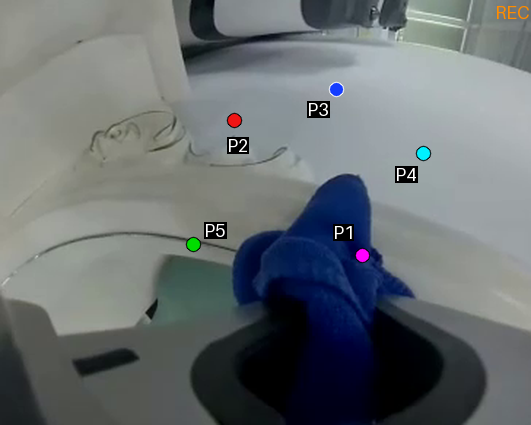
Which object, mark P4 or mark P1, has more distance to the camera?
mark P4

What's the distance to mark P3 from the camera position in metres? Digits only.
0.399

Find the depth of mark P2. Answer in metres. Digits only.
0.352

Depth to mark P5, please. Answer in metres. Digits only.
0.175

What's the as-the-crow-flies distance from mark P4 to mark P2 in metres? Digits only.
0.290

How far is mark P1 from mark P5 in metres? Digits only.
0.125

